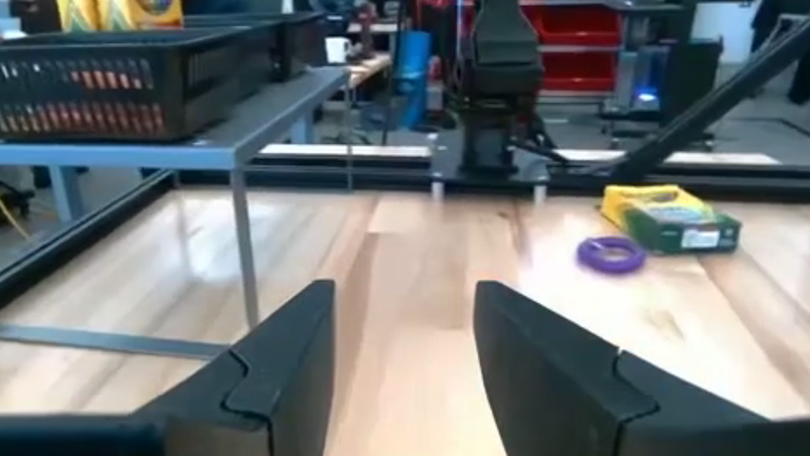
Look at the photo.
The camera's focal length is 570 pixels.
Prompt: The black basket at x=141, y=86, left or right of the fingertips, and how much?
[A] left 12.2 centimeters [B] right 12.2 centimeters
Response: A

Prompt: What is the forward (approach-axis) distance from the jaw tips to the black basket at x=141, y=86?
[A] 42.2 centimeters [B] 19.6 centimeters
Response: B

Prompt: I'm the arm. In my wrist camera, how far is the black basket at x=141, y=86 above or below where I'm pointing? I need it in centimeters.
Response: up 1.8 centimeters

